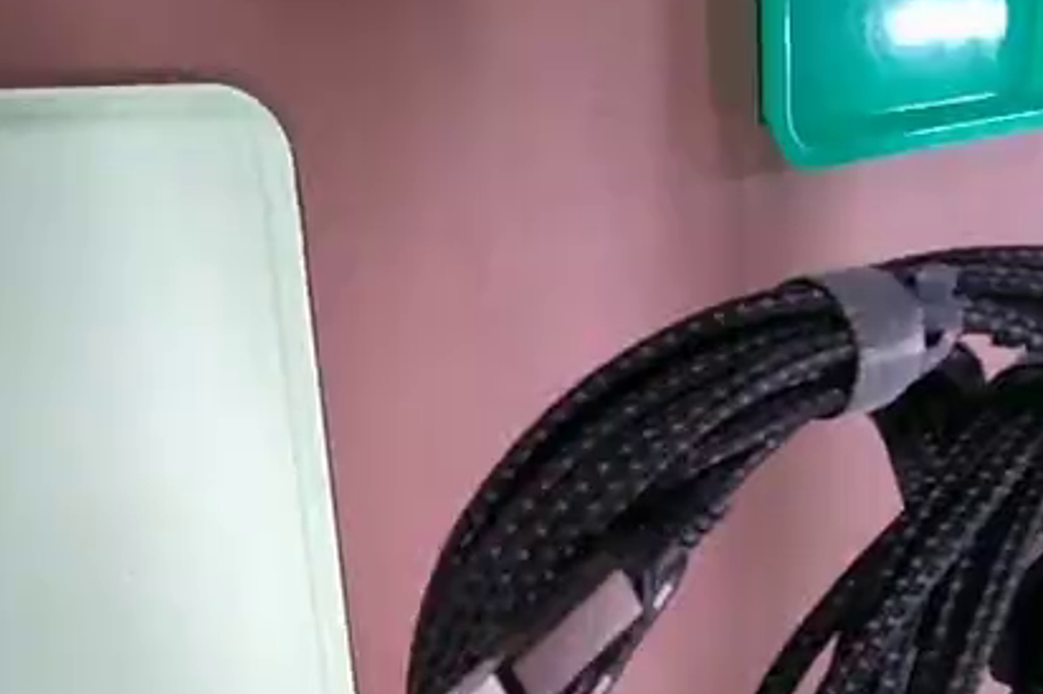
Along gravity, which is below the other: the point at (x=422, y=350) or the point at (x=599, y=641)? The point at (x=422, y=350)
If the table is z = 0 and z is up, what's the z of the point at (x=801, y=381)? 35.3 centimetres
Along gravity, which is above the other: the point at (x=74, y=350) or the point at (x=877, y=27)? The point at (x=877, y=27)
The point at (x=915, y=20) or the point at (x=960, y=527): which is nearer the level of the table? The point at (x=915, y=20)
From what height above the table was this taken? 44.4 centimetres
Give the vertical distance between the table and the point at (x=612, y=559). 34.7 centimetres
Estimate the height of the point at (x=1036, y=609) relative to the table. 33.6 centimetres
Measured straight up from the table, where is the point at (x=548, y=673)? 35.0 centimetres
